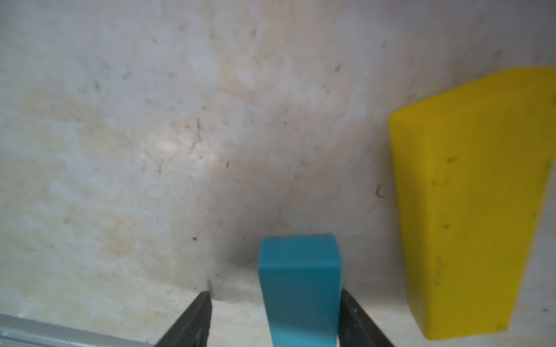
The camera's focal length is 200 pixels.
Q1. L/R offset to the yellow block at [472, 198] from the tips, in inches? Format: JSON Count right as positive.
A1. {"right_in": 1.9}

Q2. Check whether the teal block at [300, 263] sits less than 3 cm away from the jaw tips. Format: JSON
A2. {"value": false}

